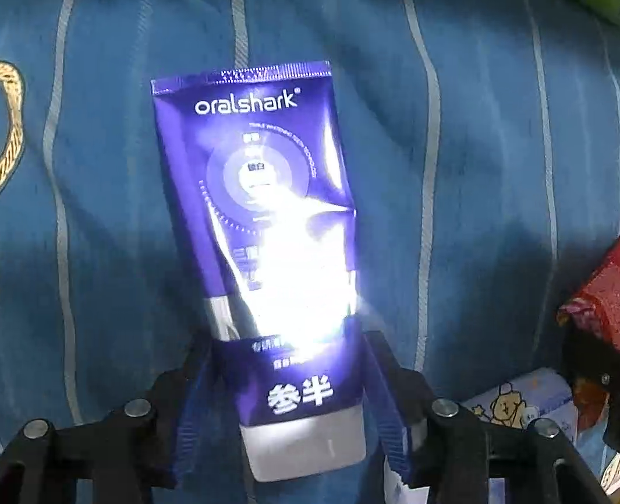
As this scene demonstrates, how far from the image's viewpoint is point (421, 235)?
121mm

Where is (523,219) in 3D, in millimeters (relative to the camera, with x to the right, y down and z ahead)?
(87, -13, 126)

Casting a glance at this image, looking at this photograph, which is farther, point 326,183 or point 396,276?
point 396,276

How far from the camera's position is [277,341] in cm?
10.1

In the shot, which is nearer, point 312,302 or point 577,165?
point 312,302

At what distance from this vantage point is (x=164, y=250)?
10.6 centimetres

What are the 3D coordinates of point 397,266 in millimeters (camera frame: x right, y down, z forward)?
(30, 5, 121)

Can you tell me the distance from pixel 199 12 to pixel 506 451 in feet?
0.509

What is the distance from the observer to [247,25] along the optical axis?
10.0 centimetres

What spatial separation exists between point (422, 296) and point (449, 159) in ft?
0.165

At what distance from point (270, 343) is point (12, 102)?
0.408 ft

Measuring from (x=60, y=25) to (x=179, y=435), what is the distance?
137 millimetres

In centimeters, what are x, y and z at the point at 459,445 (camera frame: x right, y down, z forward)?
(3.3, 4.1, 6.4)

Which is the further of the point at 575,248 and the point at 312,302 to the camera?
the point at 575,248

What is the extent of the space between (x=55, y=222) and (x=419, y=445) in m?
0.125

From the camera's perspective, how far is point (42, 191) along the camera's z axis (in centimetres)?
9.4

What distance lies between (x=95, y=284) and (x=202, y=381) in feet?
0.167

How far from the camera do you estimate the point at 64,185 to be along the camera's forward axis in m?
0.096

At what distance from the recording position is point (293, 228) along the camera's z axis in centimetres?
9.9

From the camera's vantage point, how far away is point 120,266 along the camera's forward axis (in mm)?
104

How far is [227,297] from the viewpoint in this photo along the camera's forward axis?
3.84 inches
